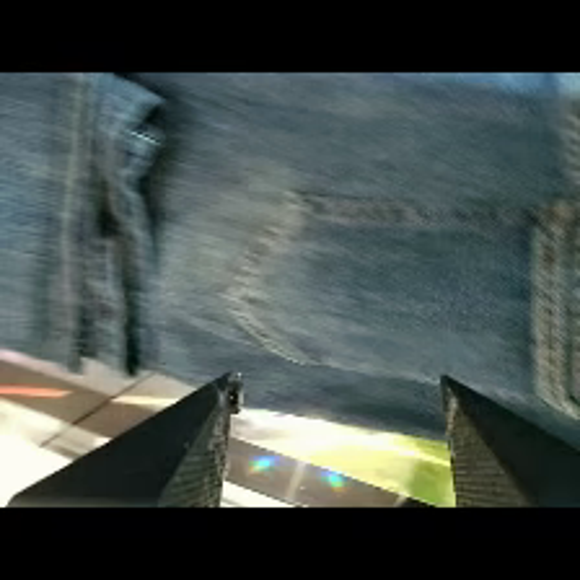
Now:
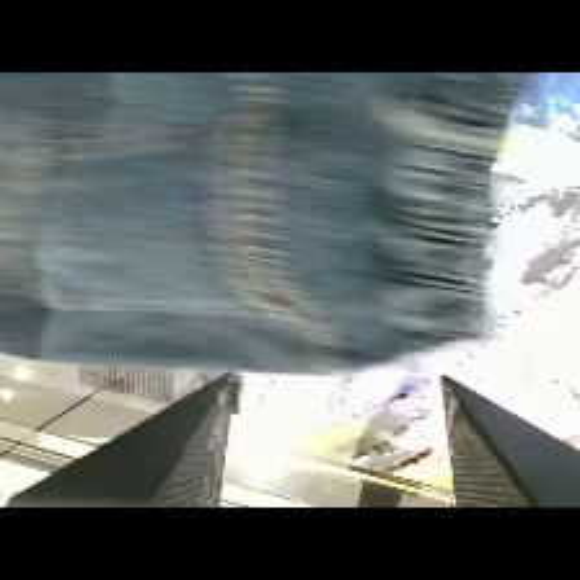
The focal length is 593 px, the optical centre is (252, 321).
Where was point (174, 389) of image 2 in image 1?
hidden
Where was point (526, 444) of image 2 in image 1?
on the gripper
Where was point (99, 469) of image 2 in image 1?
on the gripper
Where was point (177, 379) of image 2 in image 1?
hidden
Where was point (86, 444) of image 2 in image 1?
hidden
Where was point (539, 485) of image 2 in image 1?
on the gripper
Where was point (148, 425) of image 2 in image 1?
on the gripper
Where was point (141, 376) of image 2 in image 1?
hidden
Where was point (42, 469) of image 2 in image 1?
hidden
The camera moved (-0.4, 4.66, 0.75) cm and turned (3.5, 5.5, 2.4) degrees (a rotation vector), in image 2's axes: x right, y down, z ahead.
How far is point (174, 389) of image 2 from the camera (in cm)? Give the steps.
Match in image 1: hidden, so can't triangulate
Depth ≈ 42.5 cm
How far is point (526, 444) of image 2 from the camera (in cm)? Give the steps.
Match in image 1: it moves with the camera, so can't triangulate
Depth ≈ 11.9 cm
